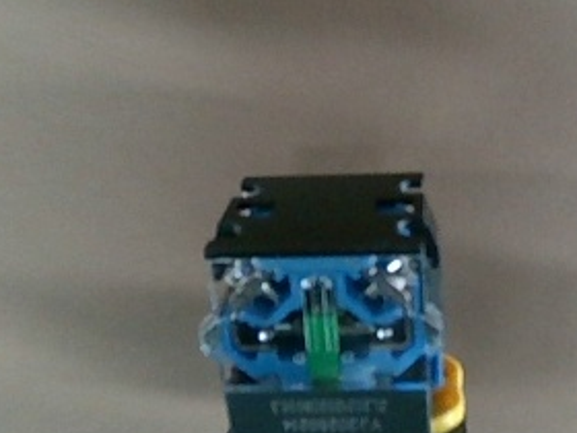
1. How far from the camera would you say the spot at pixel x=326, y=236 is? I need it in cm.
about 12.2 centimeters
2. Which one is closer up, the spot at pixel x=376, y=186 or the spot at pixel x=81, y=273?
the spot at pixel x=376, y=186
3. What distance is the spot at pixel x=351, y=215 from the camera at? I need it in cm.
about 12.8 centimeters
